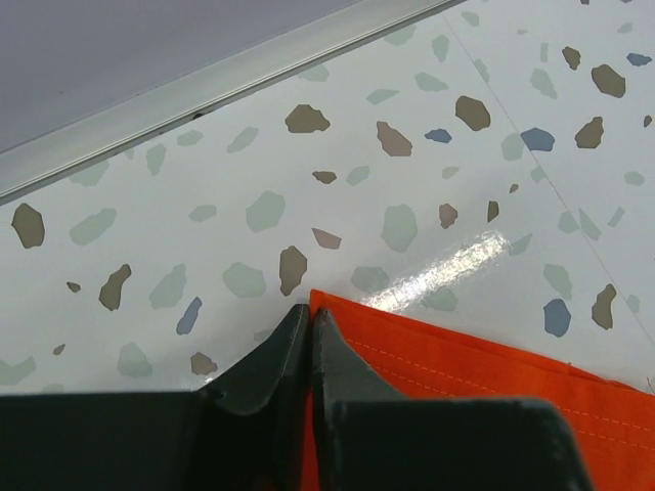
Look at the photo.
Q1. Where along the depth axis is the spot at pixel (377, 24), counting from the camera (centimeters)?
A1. Its depth is about 19.4 centimeters.

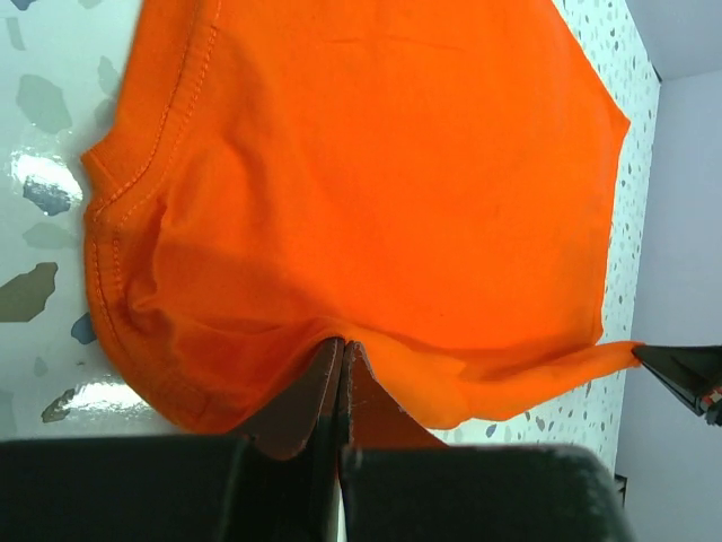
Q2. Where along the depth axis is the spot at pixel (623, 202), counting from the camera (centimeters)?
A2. Its depth is about 66.2 centimeters.

